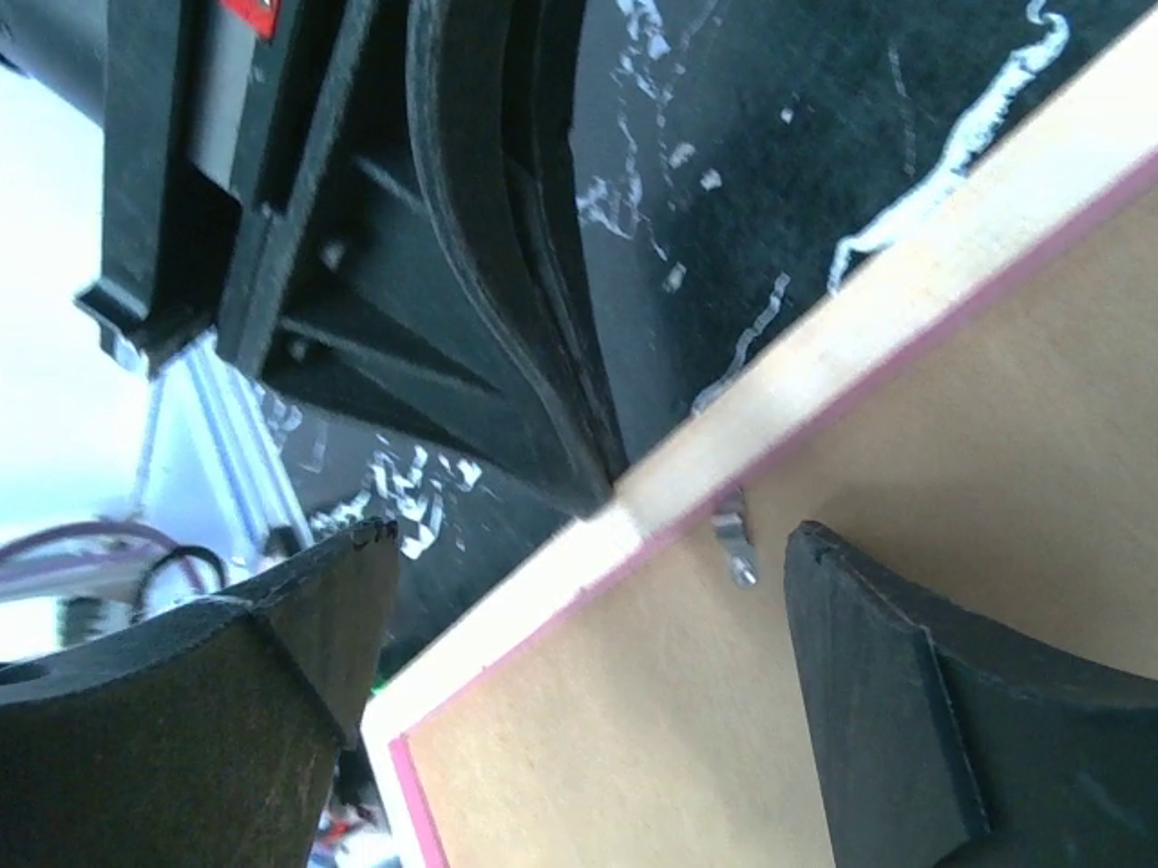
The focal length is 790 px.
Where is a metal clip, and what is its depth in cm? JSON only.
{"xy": [728, 523], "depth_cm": 16.7}
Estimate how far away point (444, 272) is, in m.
0.138
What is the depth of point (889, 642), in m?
0.092
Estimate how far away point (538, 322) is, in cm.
14.4
